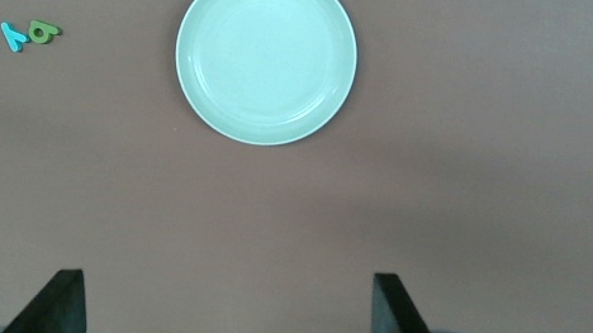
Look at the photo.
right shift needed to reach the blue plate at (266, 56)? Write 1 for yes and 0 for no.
1
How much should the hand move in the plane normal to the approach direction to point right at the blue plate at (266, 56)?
0.6 in to the right, 2.7 in up.
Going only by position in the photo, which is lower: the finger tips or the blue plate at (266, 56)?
The finger tips.
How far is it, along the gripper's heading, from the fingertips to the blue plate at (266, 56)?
16.0 in.
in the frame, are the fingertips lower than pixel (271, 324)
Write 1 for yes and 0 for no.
0.
